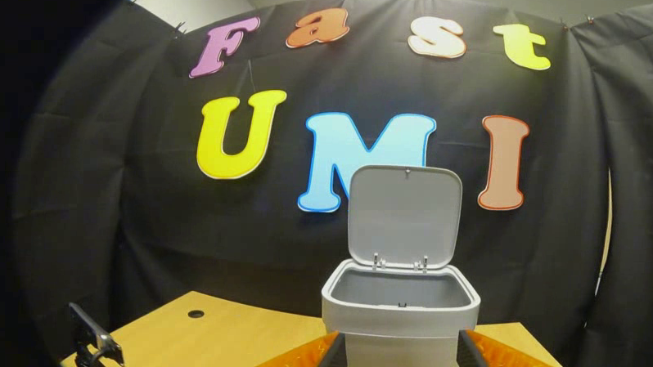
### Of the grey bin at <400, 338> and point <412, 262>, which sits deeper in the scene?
point <412, 262>

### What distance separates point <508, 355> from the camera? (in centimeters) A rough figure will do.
approximately 7 cm

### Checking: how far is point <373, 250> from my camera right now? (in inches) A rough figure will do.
approximately 17 in

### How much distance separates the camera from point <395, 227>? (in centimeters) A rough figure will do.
approximately 42 cm

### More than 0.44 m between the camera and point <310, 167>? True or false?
true

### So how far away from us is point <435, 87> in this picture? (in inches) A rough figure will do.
approximately 25 in

